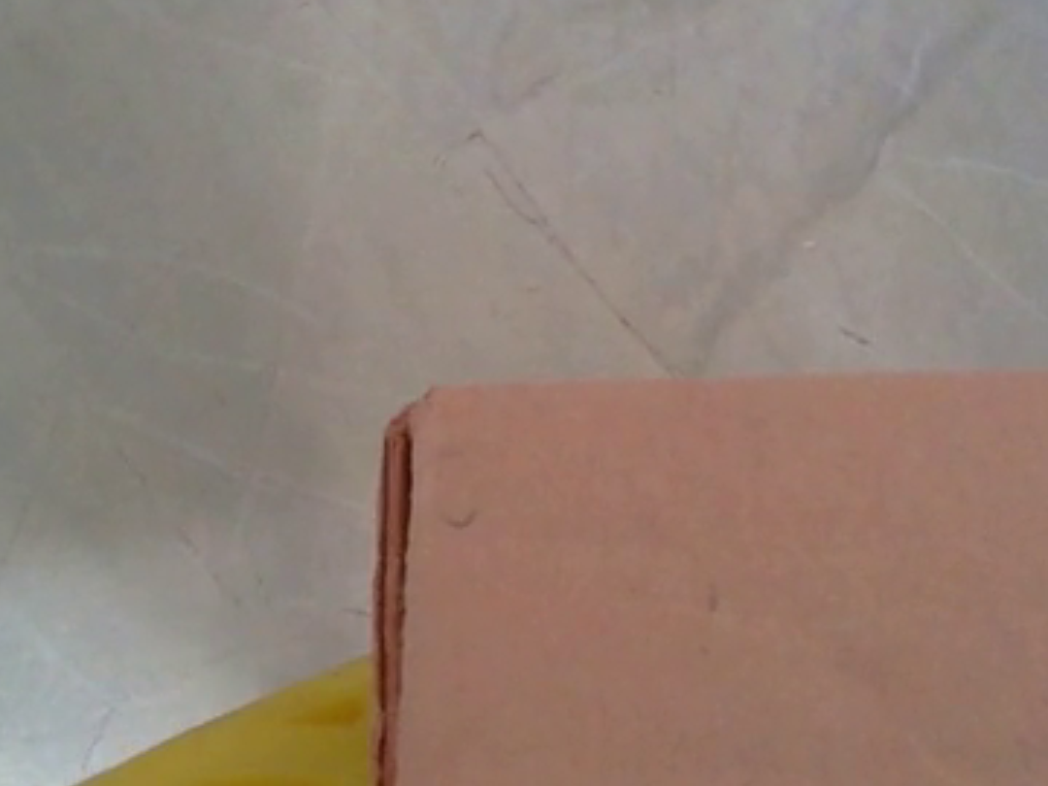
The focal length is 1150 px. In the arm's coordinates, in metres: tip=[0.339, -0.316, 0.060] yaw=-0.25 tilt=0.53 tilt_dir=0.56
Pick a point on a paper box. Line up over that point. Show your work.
Paper box: pixel (857, 679)
Where the gripper would land: (320, 577)
Gap right in the image ≈ 0.003 m
Gap up in the image ≈ 0.019 m, ignoring height (the point only appears below the landing spot because of the viewpoint)
Image right, in the arm's axes = (cos(yaw), sin(yaw)) = (cos(-0.25), sin(-0.25)) = (0.969, -0.247)
Image up, in the arm's axes = (-sin(yaw), cos(yaw)) = (0.247, 0.969)
Move = gap right × image right + gap up × image up = 0.003 × (0.969, -0.247) + 0.019 × (0.247, 0.969) = (0.008, 0.018) m
Goal = tip + move = (0.339, -0.316) + (0.008, 0.018) = (0.347, -0.298) m
Distance to move = √(0.008² + 0.018²) = 0.01970 m
Lined up already (within 0.02 m)? 0.01970 < 0.02, so yes
